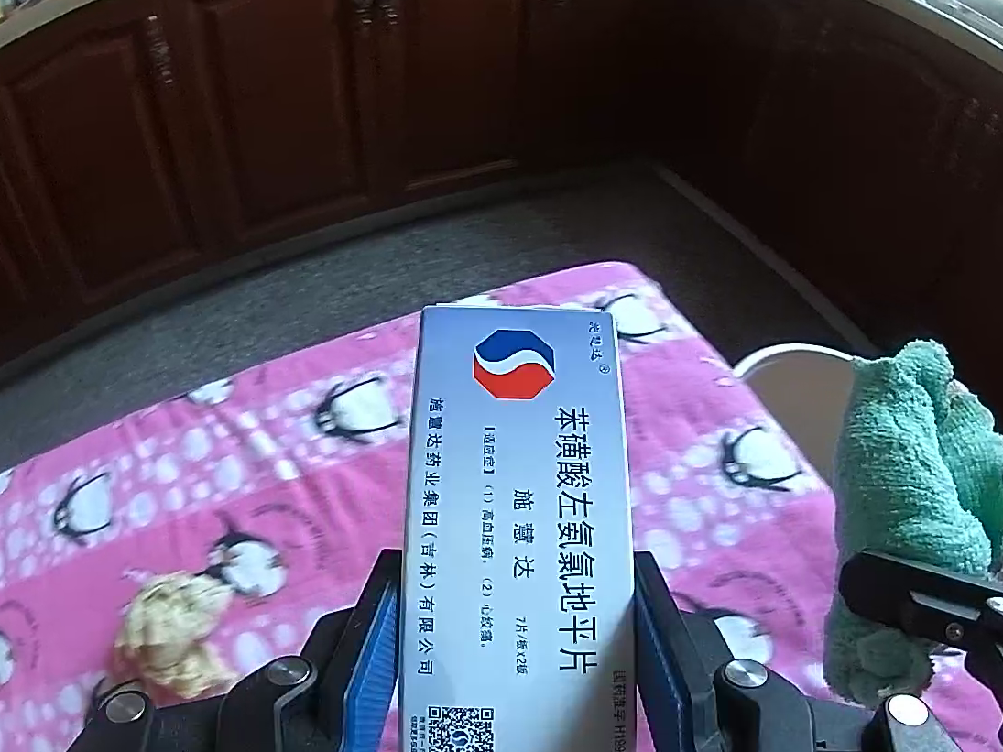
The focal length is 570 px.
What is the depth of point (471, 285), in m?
1.218
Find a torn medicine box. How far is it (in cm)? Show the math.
Pixel: (520, 580)
Endpoints: (404, 602), (630, 606)
Size in the image = √((630 - 404)² + (606 - 602)²) = 226 px
Physical size ≈ 4.3 cm
Depth = focal length × physical size / size in the image = 570 × 4.3 / 226 = 10.8 cm
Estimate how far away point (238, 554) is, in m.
0.269
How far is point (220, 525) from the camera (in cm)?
27.8
